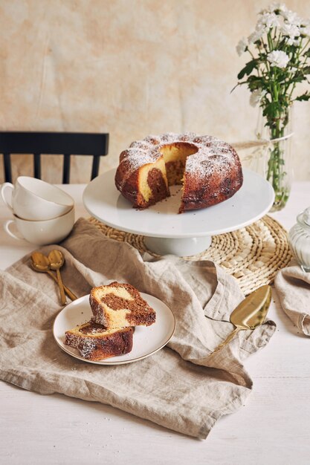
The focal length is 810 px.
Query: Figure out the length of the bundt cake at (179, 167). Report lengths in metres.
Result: I'd put the bundt cake at (179, 167) at 0.219 metres.
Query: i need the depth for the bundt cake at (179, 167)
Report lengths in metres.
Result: It's about 1.542 metres away.
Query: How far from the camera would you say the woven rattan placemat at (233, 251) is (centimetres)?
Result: 141.7 centimetres from the camera.
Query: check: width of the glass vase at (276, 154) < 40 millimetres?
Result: no
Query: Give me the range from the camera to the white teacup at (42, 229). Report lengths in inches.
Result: It's about 55.3 inches away.
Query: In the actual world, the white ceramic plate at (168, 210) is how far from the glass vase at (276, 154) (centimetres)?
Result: Around 26.8 centimetres.
